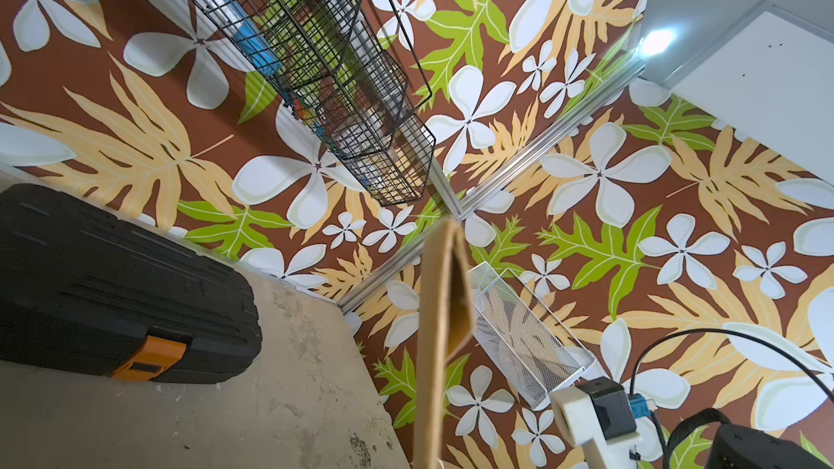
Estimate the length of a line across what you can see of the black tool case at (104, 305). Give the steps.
Actual size ~ 13.6 cm
Edges: (88, 373), (126, 221)
Size in pixels = sqrt((126 - 88)**2 + (373 - 221)**2) = 157 px
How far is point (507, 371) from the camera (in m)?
0.633
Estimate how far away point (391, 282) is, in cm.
91.2
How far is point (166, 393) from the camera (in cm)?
35.0
